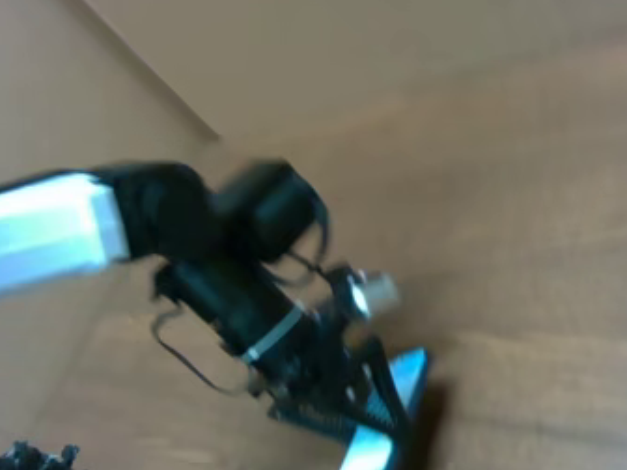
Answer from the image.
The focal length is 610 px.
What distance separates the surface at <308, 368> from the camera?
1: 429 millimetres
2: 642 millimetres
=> 1: 429 millimetres
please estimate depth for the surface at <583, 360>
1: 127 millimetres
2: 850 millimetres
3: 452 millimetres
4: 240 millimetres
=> 3: 452 millimetres
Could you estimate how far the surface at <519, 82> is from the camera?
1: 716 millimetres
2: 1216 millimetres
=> 1: 716 millimetres
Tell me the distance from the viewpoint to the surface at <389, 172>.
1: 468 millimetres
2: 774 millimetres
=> 2: 774 millimetres
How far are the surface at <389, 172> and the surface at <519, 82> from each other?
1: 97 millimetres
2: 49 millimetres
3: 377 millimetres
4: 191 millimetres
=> 4: 191 millimetres
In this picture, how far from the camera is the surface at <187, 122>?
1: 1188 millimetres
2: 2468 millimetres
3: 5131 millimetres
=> 1: 1188 millimetres
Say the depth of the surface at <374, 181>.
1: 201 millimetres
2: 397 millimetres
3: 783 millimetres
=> 3: 783 millimetres
